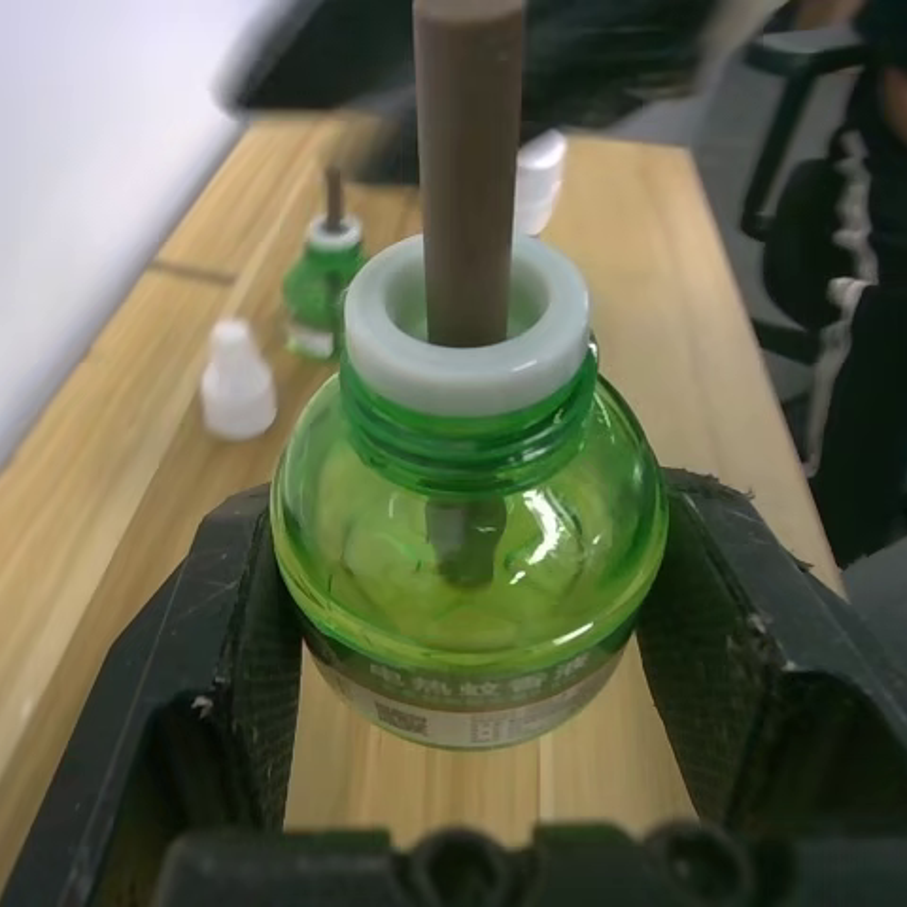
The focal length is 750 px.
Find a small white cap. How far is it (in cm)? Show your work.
Location: (235, 378)
Edge pixels: (239, 318), (239, 441)
Span in the image = 441 - 318 = 123 px
Actual span ~ 4.4 cm
Distance = focal length * actual span / span in the image = 750 * 4.4 / 123 = 26.8 cm
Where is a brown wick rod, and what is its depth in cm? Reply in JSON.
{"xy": [467, 171], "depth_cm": 5.9}
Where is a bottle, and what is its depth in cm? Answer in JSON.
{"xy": [467, 539], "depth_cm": 7.0}
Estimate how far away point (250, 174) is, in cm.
43.9
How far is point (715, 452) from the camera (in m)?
0.274
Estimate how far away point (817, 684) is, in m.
0.061
